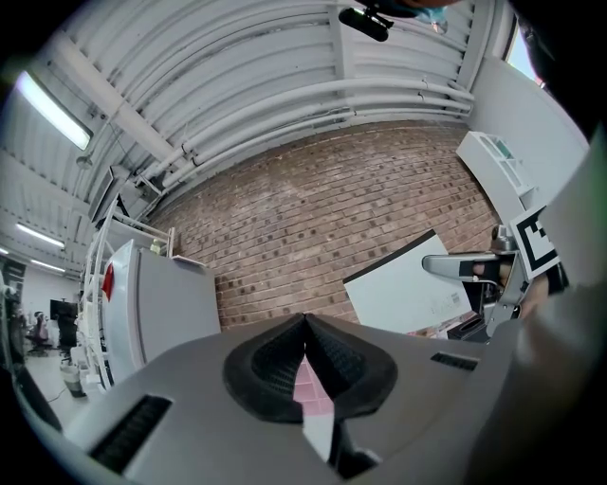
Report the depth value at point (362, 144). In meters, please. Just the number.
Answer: 1.064
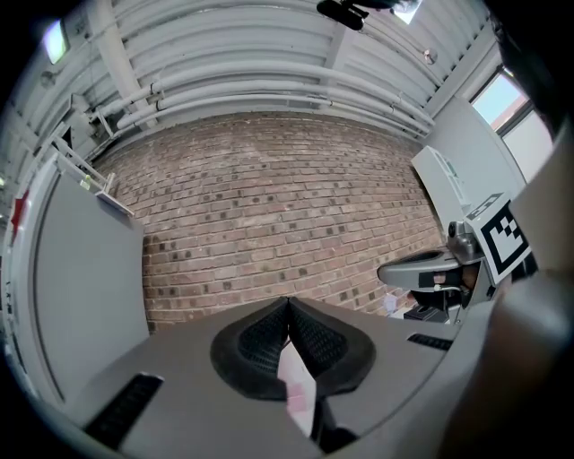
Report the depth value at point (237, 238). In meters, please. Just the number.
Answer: 0.643
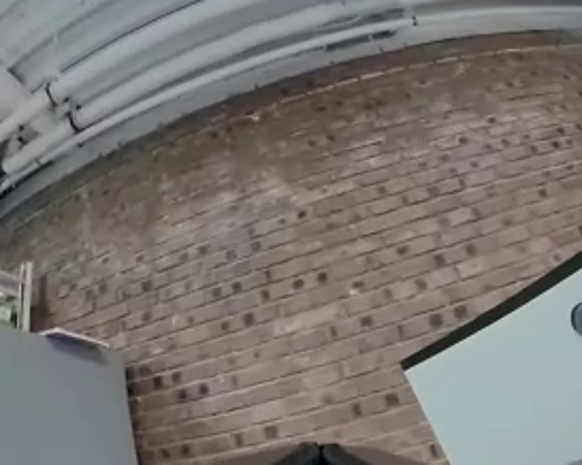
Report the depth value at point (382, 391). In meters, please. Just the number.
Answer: 0.801
